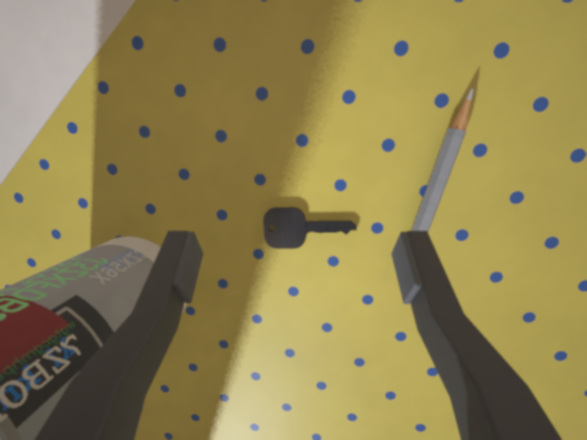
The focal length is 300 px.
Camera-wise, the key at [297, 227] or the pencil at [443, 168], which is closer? the pencil
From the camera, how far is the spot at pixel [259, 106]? 15.4 cm
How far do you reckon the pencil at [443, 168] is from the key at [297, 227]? 7.9 cm
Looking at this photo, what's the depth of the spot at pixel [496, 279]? 16.1 cm
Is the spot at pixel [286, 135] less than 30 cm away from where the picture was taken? yes
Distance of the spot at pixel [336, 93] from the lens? 14.7 cm
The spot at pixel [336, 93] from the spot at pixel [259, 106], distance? 4.0 cm
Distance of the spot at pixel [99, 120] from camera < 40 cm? yes
